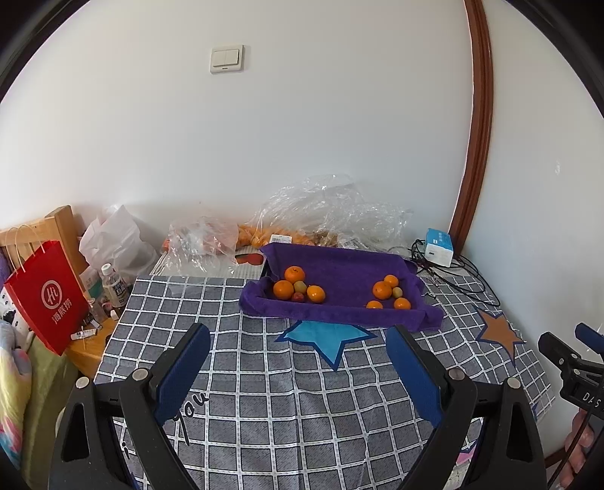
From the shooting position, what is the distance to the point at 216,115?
19.56 inches

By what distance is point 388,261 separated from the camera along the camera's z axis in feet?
1.808

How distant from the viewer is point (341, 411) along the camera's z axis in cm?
26.4

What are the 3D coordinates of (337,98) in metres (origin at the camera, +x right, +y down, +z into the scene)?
(0.103, -0.432, 0.499)

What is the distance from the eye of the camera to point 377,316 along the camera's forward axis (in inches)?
15.47

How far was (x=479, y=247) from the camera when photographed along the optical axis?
620mm

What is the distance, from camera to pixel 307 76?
461 mm

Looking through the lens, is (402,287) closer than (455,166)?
Yes

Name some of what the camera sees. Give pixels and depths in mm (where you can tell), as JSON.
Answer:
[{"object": "blue-white box", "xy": [438, 247], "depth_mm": 582}, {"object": "purple towel", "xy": [339, 264], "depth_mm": 559}, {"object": "red paper bag", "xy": [45, 297]}]

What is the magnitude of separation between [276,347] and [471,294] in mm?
523

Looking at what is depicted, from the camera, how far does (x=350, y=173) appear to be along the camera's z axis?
61.5 cm

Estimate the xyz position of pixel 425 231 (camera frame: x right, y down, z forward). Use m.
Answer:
(0.449, -0.108, 0.731)

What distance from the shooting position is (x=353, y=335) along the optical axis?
15.26 inches

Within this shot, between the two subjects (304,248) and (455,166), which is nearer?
(304,248)

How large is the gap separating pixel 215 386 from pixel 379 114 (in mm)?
725

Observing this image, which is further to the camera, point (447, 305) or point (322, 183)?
point (322, 183)

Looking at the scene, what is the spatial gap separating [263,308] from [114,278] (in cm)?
40.0

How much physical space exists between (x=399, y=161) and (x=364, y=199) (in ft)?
0.548
